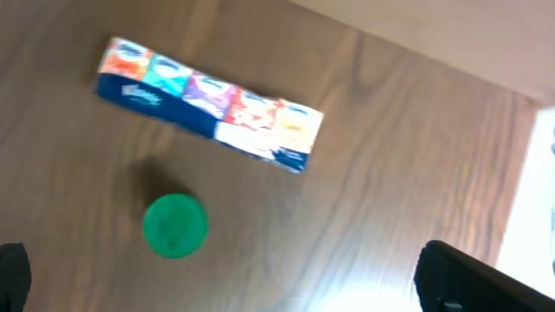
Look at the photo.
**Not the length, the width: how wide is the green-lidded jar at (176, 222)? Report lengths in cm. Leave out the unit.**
6.7

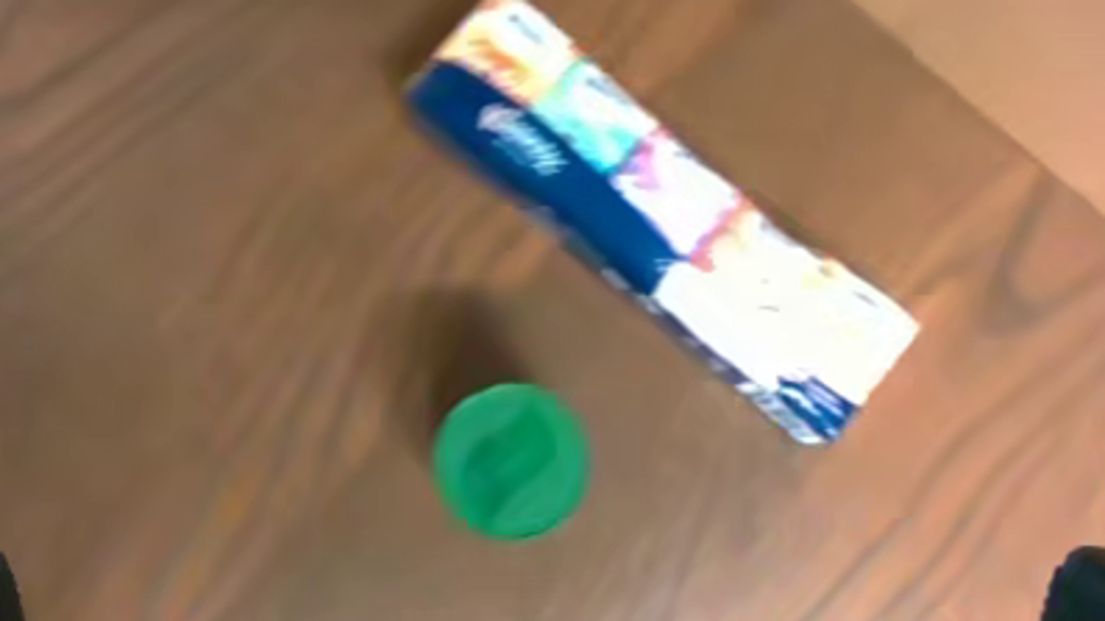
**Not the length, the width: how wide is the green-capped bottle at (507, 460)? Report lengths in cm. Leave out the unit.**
6.7

